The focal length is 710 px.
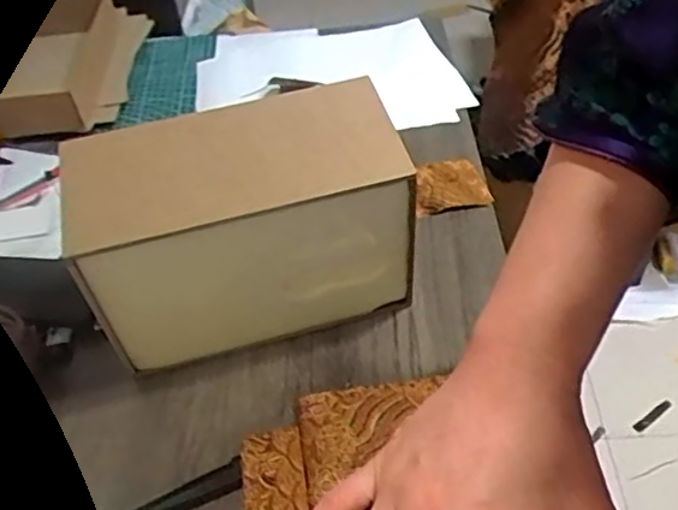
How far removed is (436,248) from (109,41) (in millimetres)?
683

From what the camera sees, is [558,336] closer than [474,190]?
Yes

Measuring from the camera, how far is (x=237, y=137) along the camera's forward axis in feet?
1.83

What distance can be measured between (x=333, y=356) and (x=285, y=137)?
0.20 meters

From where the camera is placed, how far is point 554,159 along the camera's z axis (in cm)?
36.3

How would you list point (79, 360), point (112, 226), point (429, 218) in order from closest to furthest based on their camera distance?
point (112, 226) → point (79, 360) → point (429, 218)

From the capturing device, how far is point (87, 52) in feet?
3.65

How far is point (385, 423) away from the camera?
1.222 feet

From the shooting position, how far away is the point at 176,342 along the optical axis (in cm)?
61.3

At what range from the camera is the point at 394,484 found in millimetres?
319

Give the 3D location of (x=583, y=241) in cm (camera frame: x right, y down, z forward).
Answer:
(11.6, -0.7, 33.6)

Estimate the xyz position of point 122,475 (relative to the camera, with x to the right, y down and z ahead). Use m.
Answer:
(-0.175, 0.178, 0.573)

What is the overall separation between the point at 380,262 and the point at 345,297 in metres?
0.05

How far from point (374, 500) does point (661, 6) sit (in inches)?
10.14

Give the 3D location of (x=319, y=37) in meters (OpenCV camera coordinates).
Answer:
(-0.028, -0.310, 1.012)

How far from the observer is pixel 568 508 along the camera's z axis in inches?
11.87

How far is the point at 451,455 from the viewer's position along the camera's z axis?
0.31m

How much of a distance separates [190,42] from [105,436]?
61.6 centimetres

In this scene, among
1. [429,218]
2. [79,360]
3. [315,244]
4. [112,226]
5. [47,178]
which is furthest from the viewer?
[47,178]

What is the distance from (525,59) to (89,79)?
692mm

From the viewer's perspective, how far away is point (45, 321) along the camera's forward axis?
66.7 cm

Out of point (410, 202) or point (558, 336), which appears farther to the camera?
point (410, 202)

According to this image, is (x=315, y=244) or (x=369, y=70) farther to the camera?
(x=369, y=70)
